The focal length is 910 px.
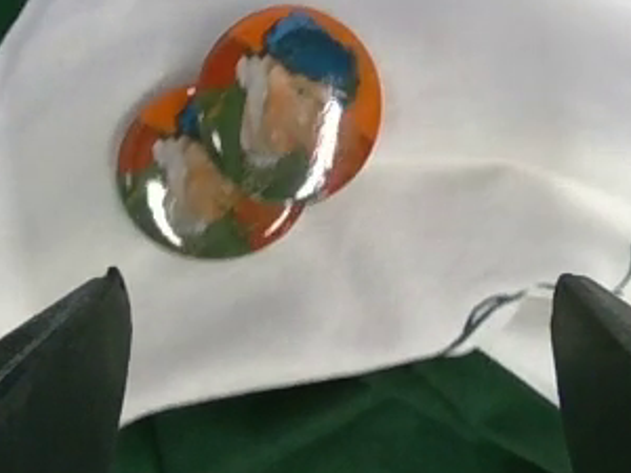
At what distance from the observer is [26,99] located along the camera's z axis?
231 millimetres

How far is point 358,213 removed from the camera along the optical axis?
224 millimetres

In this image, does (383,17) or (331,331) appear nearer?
(331,331)

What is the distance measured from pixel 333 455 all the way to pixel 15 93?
13.1 centimetres

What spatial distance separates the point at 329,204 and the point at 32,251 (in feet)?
0.25

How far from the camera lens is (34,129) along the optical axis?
0.23 metres

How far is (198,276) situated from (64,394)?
0.332 feet

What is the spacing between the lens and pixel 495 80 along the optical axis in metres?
0.26

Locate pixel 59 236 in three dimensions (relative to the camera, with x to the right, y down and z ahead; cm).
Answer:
(-6.4, 0.0, 23.3)

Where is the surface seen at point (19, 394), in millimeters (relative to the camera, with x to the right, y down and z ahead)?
(-32, 17, 101)

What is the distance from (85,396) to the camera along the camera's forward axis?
12.5cm

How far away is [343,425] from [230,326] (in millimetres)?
61

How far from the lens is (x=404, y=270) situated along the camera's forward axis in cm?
22.2

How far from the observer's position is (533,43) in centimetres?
26.2

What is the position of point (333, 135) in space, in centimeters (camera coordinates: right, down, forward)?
(0.4, -2.3, 20.6)

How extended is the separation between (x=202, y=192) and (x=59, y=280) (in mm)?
53

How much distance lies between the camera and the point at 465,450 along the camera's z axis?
0.894 feet

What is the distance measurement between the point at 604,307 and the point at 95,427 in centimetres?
7.3

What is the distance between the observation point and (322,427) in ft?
0.78
